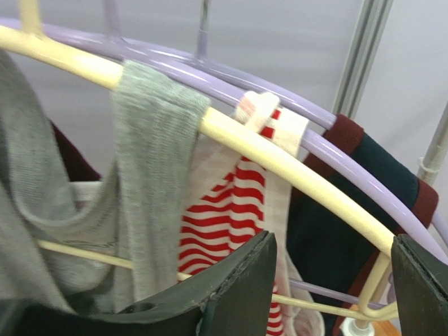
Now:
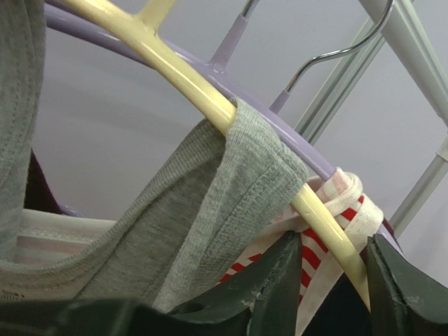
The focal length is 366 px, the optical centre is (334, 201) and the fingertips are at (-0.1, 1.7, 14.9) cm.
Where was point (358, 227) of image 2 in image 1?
[281, 143]
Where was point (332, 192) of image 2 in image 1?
[243, 115]
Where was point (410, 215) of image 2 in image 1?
out of view
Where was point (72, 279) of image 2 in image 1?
[95, 225]
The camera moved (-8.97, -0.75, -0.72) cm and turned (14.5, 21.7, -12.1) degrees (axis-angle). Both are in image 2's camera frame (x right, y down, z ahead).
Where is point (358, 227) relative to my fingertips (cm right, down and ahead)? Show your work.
In image 1: (281, 143)
Lens distortion: small
With the camera's turn undone = (281, 143) rotated by (-14.5, -21.7, 12.1) degrees = (131, 208)
Parallax in x = 131 − 358 = -227 px
Pixels from centre = 131 − 334 = -203 px
Depth = (focal length × move right − pixels from centre × move ahead) / parallax = (366 × (-8.97) − (-203) × (-0.72)) / (-227) = (-3283.02 − 146.16) / (-227) = -3429.18 / (-227) = 15.1 cm
Right of the camera = (x − centre x) × depth / focal length = (358 − 334) × 15.1 / 366 = 1.0 cm
Down from the camera = (y − centre y) × depth / focal length = (227 − 201) × 15.1 / 366 = 1.1 cm
From the fingertips = (right, down, depth) − fingertips = (1.0, 1.1, 15.1) − (-0.1, 1.7, 14.9) = (1.1, -0.6, 0.2) cm
Between the fingers? maybe
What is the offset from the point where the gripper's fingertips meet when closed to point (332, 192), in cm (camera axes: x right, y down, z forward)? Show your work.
In image 1: (243, 115)
Lens distortion: small
With the camera's turn undone = (243, 115) rotated by (-14.5, -21.7, 12.1) degrees = (94, 167)
Parallax in x = 94 − 332 = -238 px
Pixels from centre = 94 − 334 = -240 px
Depth = (focal length × move right − pixels from centre × move ahead) / parallax = (366 × (-8.97) − (-240) × (-0.72)) / (-238) = (-3283.02 − 172.8) / (-238) = -3455.82 / (-238) = 14.5 cm
Right of the camera = (x − centre x) × depth / focal length = (332 − 334) × 14.5 / 366 = -0.1 cm
Down from the camera = (y − centre y) × depth / focal length = (192 − 201) × 14.5 / 366 = -0.4 cm
From the fingertips = (right, down, depth) − fingertips = (-0.1, -0.4, 14.5) − (-0.1, 1.7, 14.9) = (0.0, -2.1, -0.4) cm
Between the fingers? maybe
